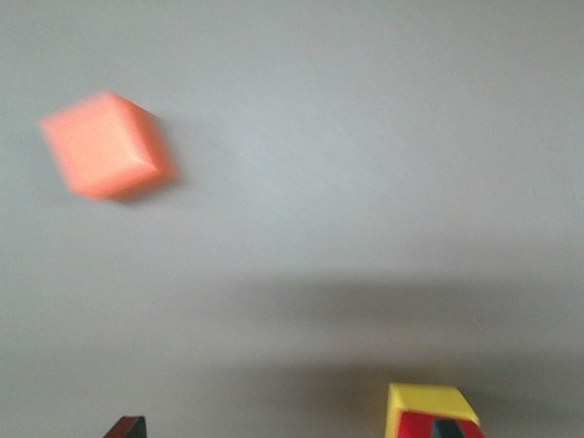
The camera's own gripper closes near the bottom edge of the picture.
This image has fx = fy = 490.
**is the orange cube @ (x=105, y=140) on the gripper's right side**
No

**Project the fingertip-to-orange cube @ (x=105, y=140) vector onto the approach axis: how long is it? Give it in centimetres. Digits only.**
14.0

